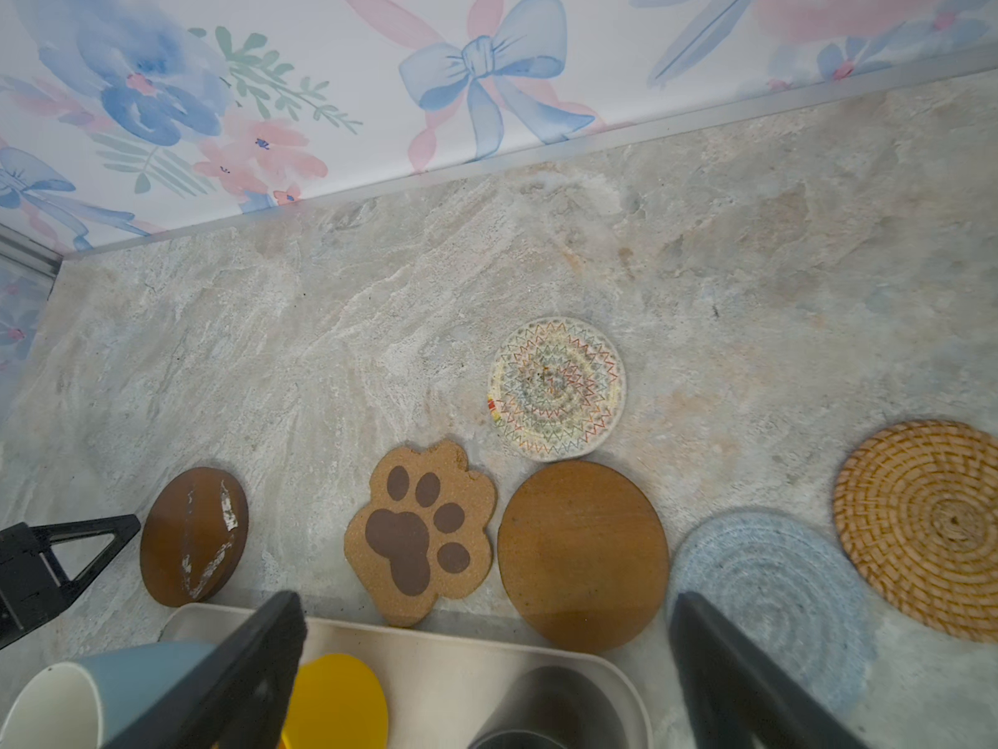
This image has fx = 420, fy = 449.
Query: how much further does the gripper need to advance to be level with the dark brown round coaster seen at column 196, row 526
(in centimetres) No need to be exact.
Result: roughly 21 centimetres
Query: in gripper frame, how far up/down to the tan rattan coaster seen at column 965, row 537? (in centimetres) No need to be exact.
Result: down: 9 centimetres
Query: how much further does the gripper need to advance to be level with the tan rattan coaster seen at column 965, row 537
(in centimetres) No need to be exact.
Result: roughly 10 centimetres
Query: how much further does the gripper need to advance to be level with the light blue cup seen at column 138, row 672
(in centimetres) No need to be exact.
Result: roughly 10 centimetres
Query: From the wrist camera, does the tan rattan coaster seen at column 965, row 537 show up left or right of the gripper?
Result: right
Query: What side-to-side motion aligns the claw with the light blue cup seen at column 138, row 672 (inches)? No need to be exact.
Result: left: 9 inches
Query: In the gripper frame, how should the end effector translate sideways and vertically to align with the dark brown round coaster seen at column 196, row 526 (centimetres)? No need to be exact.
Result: left: 25 centimetres / down: 19 centimetres
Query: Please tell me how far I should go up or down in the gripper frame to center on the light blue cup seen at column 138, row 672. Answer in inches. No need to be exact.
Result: down: 7 inches
